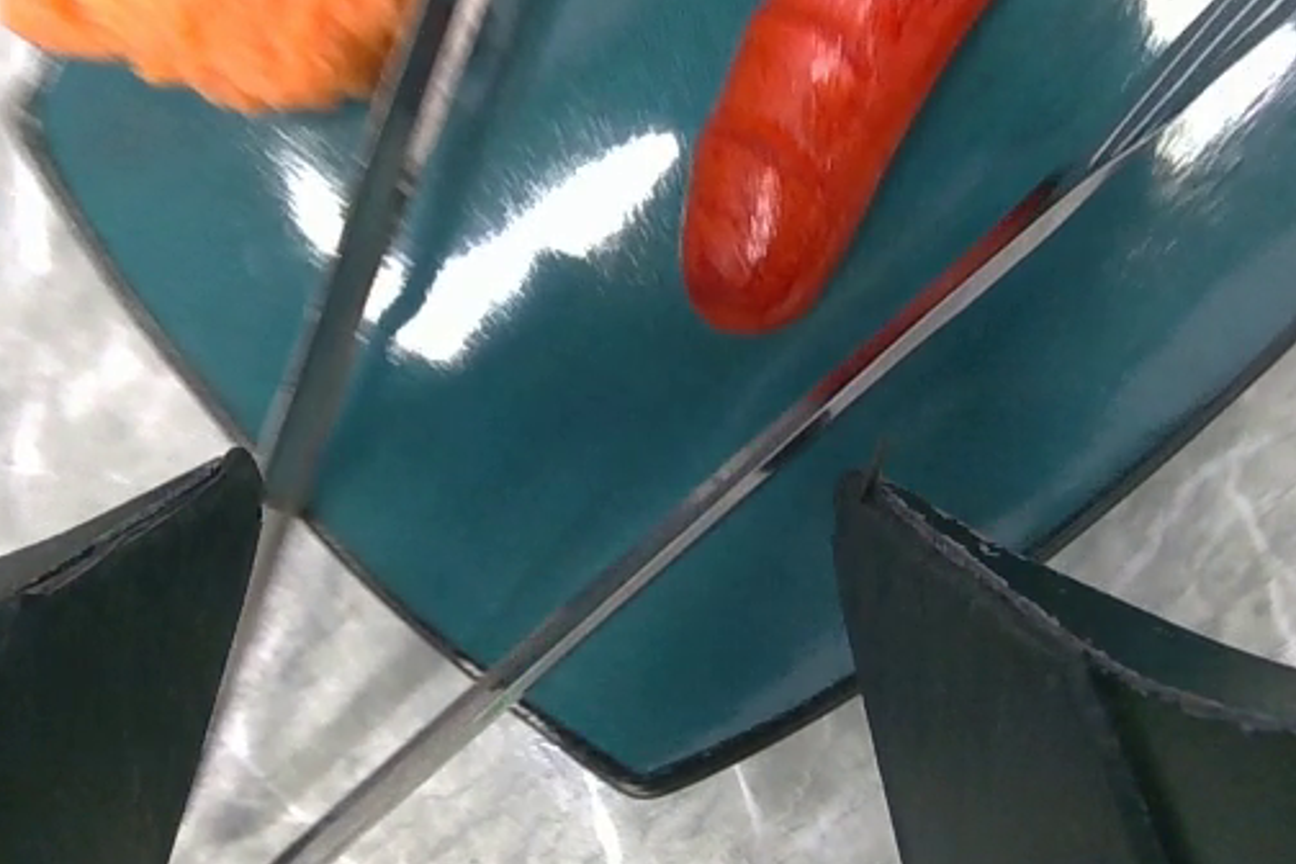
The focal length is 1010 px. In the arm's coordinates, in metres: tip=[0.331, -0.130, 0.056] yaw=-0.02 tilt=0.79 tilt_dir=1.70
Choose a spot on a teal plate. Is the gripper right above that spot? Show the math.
Teal plate: pixel (543, 397)
Spot straight below the gripper: (574, 450)
Gap right in the image ≈ -0.005 m
Gap up in the image ≈ 0.010 m
Image right, in the arm's axes = (cos(yaw), sin(yaw)) = (cos(-0.02), sin(-0.02)) = (1.000, -0.020)
Image up, in the arm's axes = (-sin(yaw), cos(yaw)) = (0.020, 1.000)
Move = gap right × image right + gap up × image up = -0.005 × (1.000, -0.020) + 0.010 × (0.020, 1.000) = (-0.005, 0.010) m
Target = tip + move = (0.331, -0.130) + (-0.005, 0.010) = (0.326, -0.120) m
Distance to move = √((-0.005)² + 0.010²) = 0.011 m
Lined up (within 0.02 m)? 0.011 < 0.02, so yes
